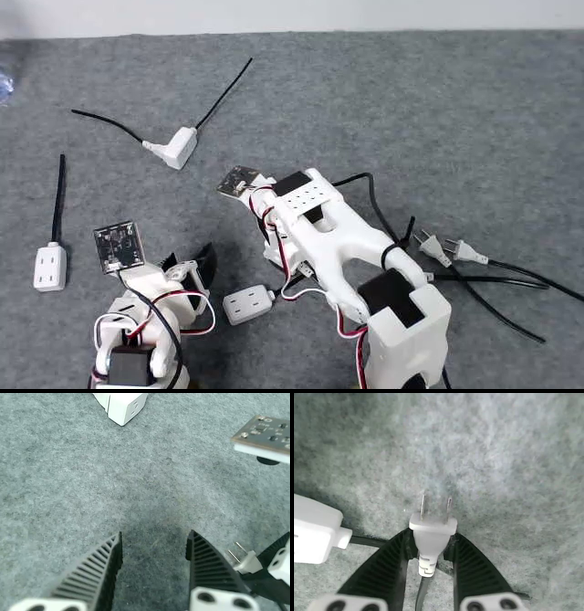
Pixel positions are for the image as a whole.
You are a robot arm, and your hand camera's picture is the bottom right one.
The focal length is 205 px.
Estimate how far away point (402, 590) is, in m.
0.101
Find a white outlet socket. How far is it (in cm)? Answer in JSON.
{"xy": [314, 536], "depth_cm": 10.4}
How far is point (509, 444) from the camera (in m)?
0.098
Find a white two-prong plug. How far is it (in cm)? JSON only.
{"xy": [432, 525], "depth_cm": 11.5}
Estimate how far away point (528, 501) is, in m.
0.113
